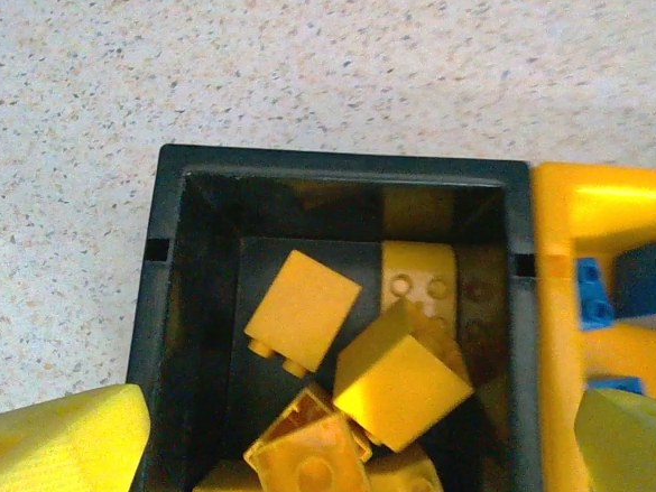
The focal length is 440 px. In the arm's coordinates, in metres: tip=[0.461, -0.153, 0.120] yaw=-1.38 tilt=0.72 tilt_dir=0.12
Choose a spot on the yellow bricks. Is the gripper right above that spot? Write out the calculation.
Yellow bricks: at (399, 379)
Spot straight below the gripper: (351, 390)
Error right in the image ~ 0.016 m
Error up in the image ~ 0.004 m
Image right, in the arm's axes = (cos(yaw), sin(yaw)) = (cos(-1.38), sin(-1.38)) = (0.190, -0.982)
Image up, in the arm's axes = (-sin(yaw), cos(yaw)) = (0.982, 0.190)
Move = error right * image right + error up * image up = 0.016 * (0.190, -0.982) + 0.004 * (0.982, 0.190) = (0.007, -0.015) m
Goal = tip + move = (0.461, -0.153) + (0.007, -0.015) = (0.468, -0.168) m
Length of the move = sqrt(0.007**2 + (-0.015)**2) = 0.017 m
Lined up (within 0.02 m)? 0.017 < 0.02, so yes
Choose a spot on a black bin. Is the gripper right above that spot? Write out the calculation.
Black bin: at (164, 317)
Spot straight below the gripper: (351, 390)
Error right in the image ~ -0.056 m
Error up in the image ~ 0.022 m
Image right, in the arm's axes = (cos(yaw), sin(yaw)) = (cos(-1.38), sin(-1.38)) = (0.190, -0.982)
Image up, in the arm's axes = (-sin(yaw), cos(yaw)) = (0.982, 0.190)
Move = error right * image right + error up * image up = -0.056 * (0.190, -0.982) + 0.022 * (0.982, 0.190) = (0.011, 0.059) m
Goal = tip + move = (0.461, -0.153) + (0.011, 0.059) = (0.472, -0.094) m
Length of the move = sqrt(0.011**2 + 0.059**2) = 0.060 m
Lined up (within 0.02 m)? 0.060 >= 0.02, so no
